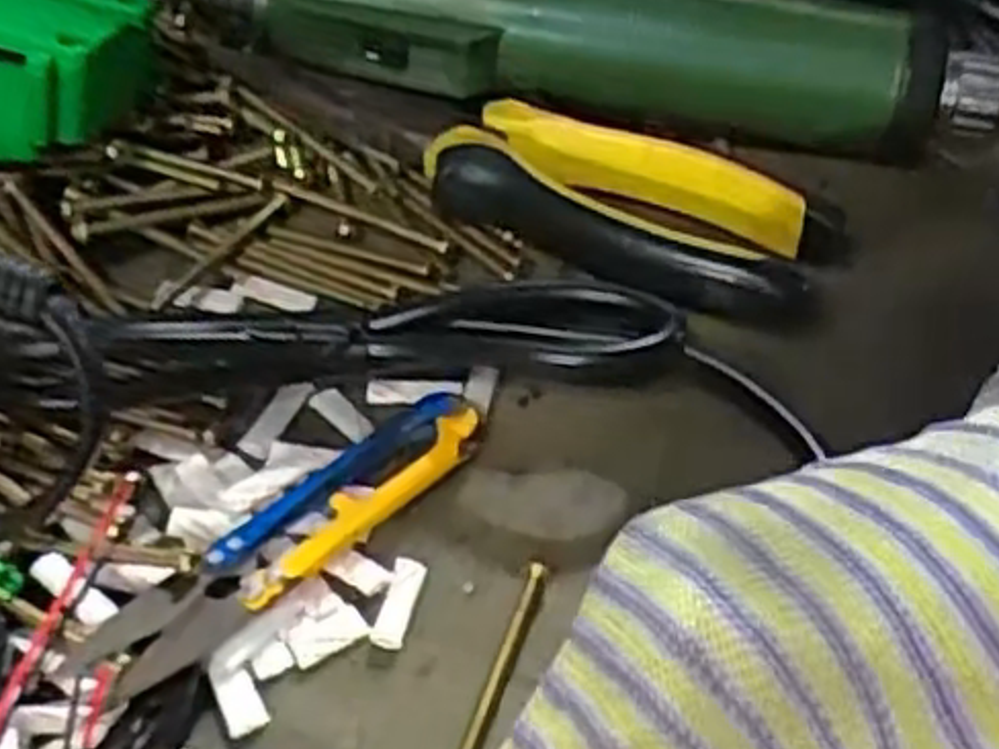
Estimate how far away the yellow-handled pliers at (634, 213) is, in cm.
34.2
